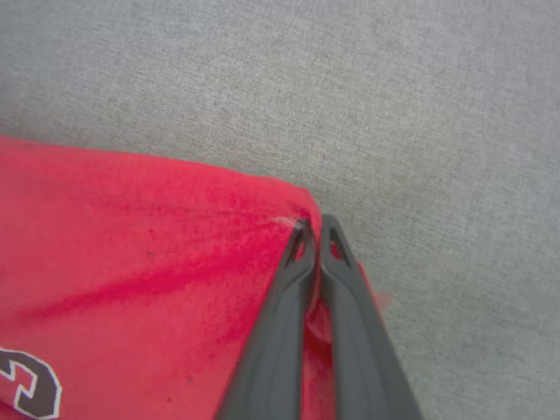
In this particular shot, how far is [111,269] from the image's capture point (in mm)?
164

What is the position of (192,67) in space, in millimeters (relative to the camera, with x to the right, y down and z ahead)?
(-52, -86, 177)

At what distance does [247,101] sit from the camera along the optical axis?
172 mm

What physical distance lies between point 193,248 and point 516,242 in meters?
0.18

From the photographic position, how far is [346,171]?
0.16 meters

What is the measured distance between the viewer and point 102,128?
17.7 cm

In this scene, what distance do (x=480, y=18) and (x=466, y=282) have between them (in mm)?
176

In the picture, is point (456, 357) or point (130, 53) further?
point (130, 53)

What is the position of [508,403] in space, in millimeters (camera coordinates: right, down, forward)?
(129, 110, 144)

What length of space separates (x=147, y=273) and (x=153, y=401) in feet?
0.22

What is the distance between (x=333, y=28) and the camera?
0.18 m

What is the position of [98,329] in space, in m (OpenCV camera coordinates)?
(-0.097, 0.065, 0.164)

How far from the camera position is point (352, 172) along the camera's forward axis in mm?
162

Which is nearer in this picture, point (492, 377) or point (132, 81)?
point (492, 377)

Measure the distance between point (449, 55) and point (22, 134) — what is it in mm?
267

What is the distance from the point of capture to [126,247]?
16.4 cm

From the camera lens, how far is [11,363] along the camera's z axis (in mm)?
169

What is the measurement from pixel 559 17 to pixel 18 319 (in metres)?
0.40

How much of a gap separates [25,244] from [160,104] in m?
0.11

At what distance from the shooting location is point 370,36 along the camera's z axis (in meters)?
0.17

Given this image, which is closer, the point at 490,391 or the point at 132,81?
the point at 490,391
